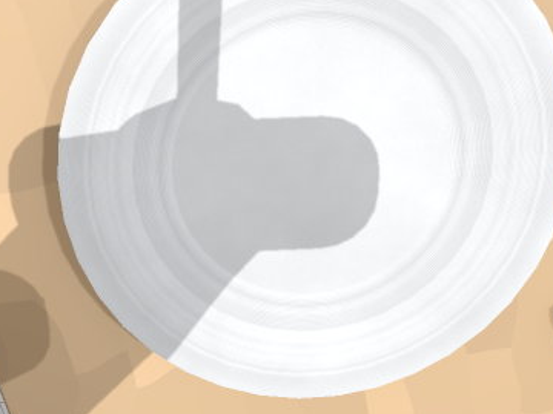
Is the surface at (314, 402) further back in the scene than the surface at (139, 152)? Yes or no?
Yes.
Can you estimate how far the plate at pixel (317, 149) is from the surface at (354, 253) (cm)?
5.4 centimetres.
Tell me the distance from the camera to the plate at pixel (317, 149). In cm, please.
31.2 centimetres.
